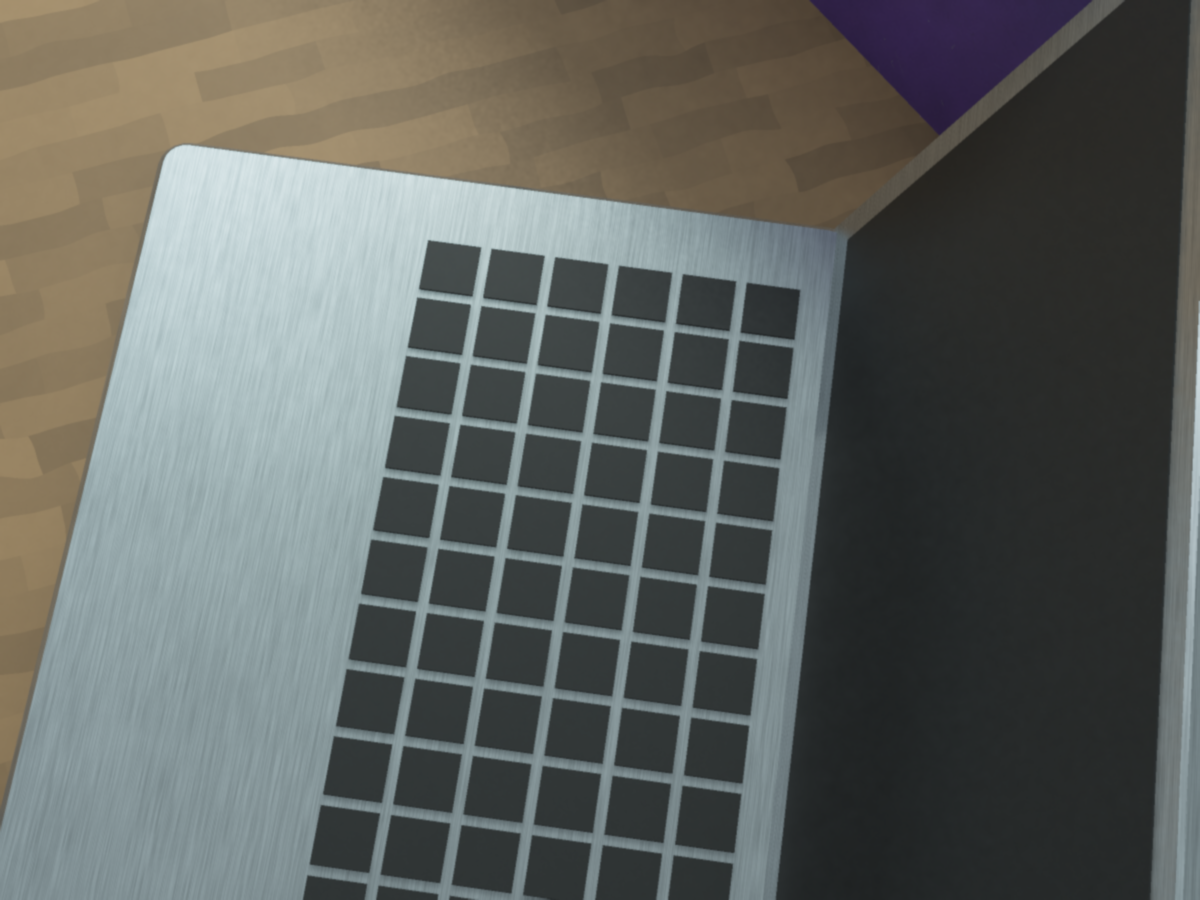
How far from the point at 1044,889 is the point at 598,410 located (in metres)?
0.228

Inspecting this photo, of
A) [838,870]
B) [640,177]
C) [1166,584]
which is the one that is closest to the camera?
[1166,584]

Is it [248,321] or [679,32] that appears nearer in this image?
[248,321]

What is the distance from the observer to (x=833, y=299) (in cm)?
64.8

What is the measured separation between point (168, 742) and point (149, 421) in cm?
9.5

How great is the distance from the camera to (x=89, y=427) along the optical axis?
2.113 ft

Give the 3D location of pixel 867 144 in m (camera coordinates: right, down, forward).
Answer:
(0.083, -0.094, 0.685)

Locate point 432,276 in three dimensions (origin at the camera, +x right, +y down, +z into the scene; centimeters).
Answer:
(-4.9, -5.1, 65.0)

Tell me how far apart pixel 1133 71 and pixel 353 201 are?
248 millimetres

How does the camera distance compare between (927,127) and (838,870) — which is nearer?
(838,870)

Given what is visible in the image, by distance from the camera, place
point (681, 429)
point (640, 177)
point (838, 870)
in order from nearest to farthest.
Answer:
point (838, 870) < point (681, 429) < point (640, 177)

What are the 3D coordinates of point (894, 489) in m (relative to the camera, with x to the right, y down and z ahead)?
(0.076, 0.010, 0.572)

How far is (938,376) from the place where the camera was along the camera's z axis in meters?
0.565

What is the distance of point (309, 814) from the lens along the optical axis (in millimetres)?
591

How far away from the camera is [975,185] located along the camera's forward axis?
0.574 meters

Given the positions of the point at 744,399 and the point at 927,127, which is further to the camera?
the point at 927,127

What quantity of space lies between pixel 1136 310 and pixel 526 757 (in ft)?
0.700

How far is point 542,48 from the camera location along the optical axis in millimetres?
695

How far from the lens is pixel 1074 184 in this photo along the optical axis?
52.1cm

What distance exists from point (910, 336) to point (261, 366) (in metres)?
0.188

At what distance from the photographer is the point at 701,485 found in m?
0.627

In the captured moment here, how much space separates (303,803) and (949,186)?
0.782ft

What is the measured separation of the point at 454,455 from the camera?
24.81 inches
